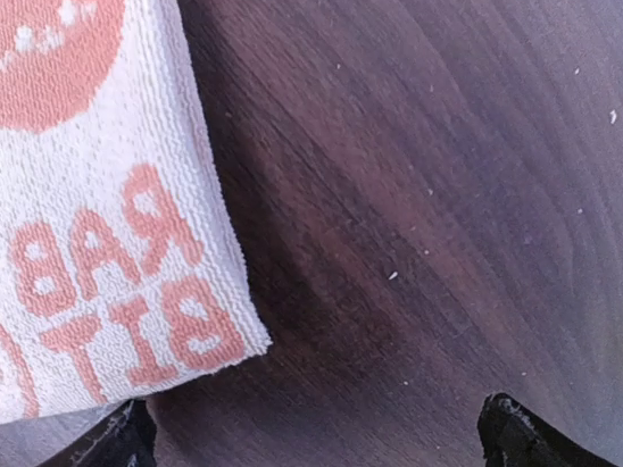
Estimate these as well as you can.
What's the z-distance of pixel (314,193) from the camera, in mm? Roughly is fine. Roughly 106 mm from the viewpoint.
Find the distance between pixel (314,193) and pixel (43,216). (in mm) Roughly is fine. About 71 mm.
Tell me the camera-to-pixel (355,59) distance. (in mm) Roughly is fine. Maybe 105 mm.
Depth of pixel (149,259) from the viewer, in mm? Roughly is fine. The camera is 78 mm from pixel (149,259).
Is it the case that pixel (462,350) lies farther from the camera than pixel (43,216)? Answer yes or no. Yes.
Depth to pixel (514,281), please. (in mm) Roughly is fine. Looks like 126 mm.
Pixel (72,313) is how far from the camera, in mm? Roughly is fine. Maybe 78 mm.
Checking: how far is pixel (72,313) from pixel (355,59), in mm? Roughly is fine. Looks like 102 mm.
